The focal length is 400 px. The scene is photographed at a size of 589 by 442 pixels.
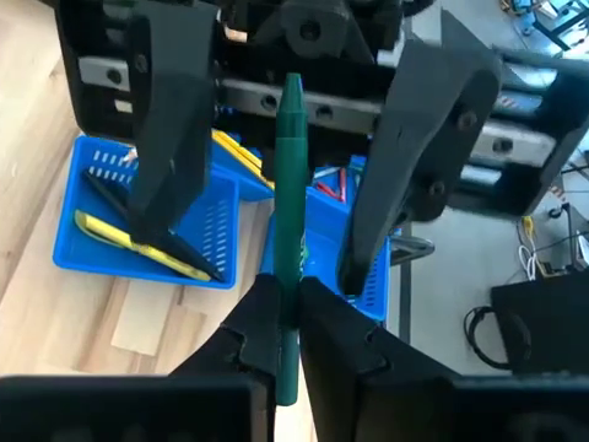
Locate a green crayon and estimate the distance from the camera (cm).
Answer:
[291, 172], 9.2 cm

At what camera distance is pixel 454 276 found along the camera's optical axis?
212.8cm

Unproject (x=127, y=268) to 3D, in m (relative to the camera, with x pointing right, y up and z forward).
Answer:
(-0.154, -0.044, 0.353)

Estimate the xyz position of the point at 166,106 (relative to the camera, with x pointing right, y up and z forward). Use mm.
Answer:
(-35, 31, 106)

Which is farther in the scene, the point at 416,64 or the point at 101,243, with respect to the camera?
the point at 101,243

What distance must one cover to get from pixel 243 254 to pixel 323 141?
29.9cm

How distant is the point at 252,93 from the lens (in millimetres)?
139

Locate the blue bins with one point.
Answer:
(119, 259)

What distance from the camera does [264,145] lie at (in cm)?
15.8

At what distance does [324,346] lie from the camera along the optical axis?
0.08m

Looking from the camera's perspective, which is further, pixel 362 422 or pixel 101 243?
pixel 101 243

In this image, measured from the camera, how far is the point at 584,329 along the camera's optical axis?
1.87 metres

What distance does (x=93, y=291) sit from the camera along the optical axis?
33.4 cm

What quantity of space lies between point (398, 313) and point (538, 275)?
126.1cm

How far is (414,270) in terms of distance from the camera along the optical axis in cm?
195.4

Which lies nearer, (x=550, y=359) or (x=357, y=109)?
(x=357, y=109)

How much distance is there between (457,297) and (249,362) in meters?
2.21

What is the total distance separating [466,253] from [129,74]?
2356 mm

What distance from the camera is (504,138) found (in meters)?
0.14
